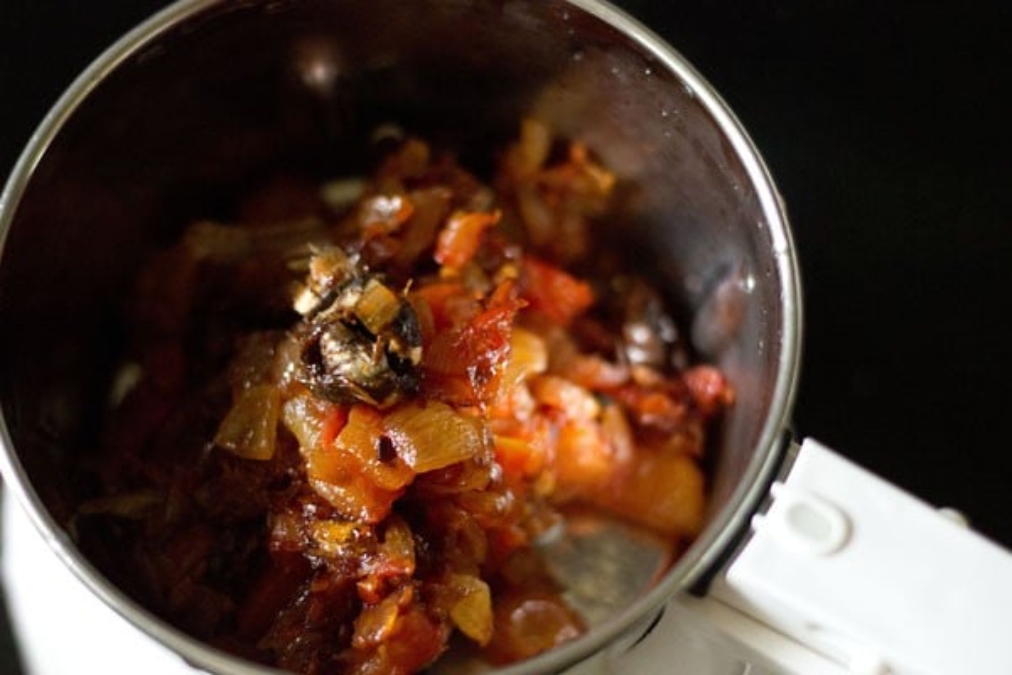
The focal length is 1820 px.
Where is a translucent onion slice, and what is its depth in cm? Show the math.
Location: (434, 434)
Edges: (383, 427), (488, 441)
Apparent size = sqrt((488 - 383)^2 + (441 - 427)^2) = 106 px
Physical size: about 1.4 cm
Distance from the camera = focal length * physical size / apparent size = 1820 * 1.4 / 106 = 24.0 cm
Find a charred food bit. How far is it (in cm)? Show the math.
Location: (355, 334)
Edges: (317, 252), (388, 405)
Apparent size = sqrt((388 - 317)^2 + (405 - 252)^2) = 169 px
Physical size: about 2.3 cm
Distance from the camera = focal length * physical size / apparent size = 1820 * 2.3 / 169 = 24.8 cm
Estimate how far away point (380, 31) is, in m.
0.27
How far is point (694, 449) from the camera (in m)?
0.28
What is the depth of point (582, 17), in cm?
25.7
